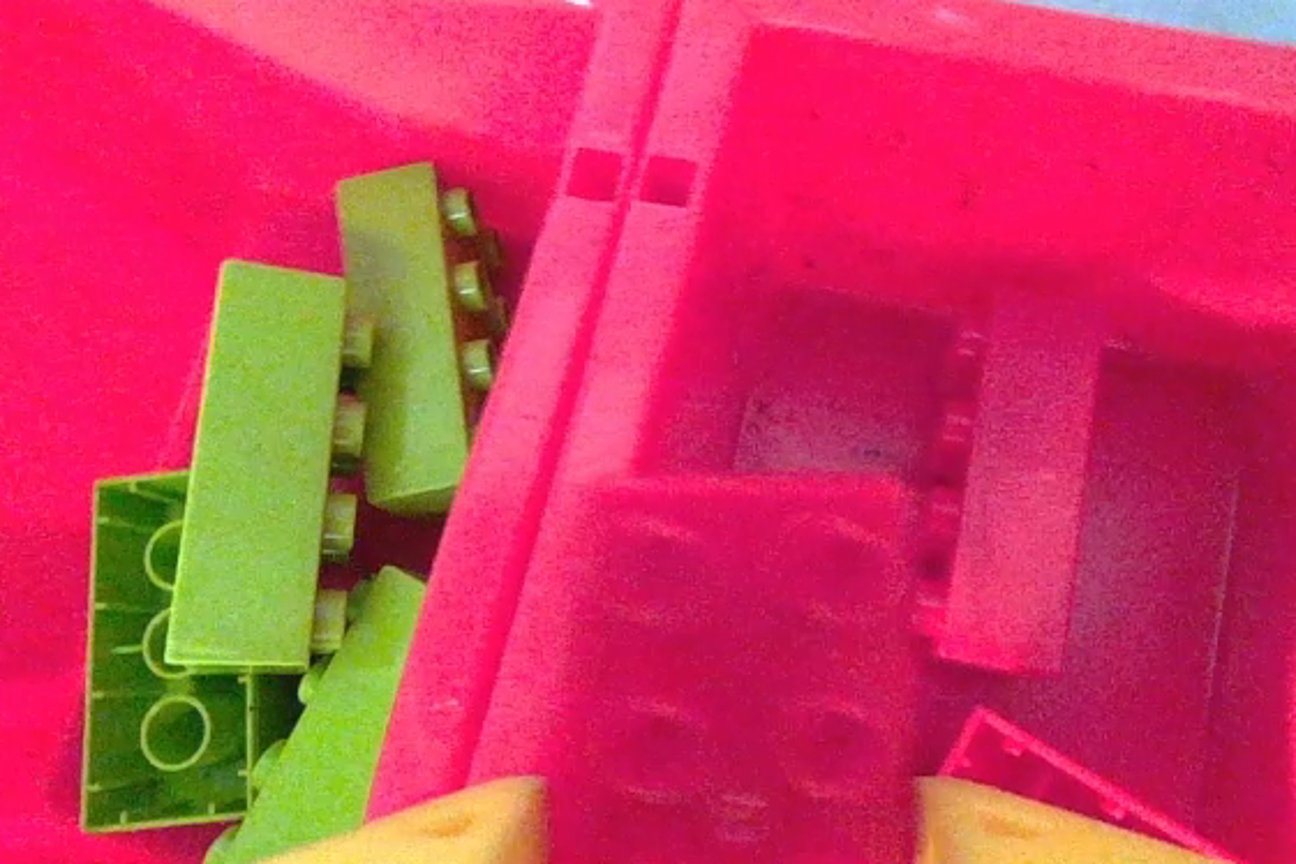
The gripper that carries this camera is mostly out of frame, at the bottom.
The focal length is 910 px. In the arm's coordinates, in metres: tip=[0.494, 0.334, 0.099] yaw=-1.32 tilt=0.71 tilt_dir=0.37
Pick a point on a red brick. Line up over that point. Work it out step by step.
Red brick: at (724, 634)
Spot straight below the gripper: (729, 824)
Error right in the image ~ 0.001 m
Error up in the image ~ 0.018 m
Image right, in the arm's axes = (cos(yaw), sin(yaw)) = (cos(-1.32), sin(-1.32)) = (0.248, -0.969)
Image up, in the arm's axes = (-sin(yaw), cos(yaw)) = (0.969, 0.248)
Move = error right * image right + error up * image up = 0.001 * (0.248, -0.969) + 0.018 * (0.969, 0.248) = (0.018, 0.003) m
Target = tip + move = (0.494, 0.334) + (0.018, 0.003) = (0.512, 0.337) m
Length of the move = sqrt(0.018**2 + 0.003**2) = 0.018 m
Lined up before moving (within 0.02 m)? 0.018 < 0.02, so yes
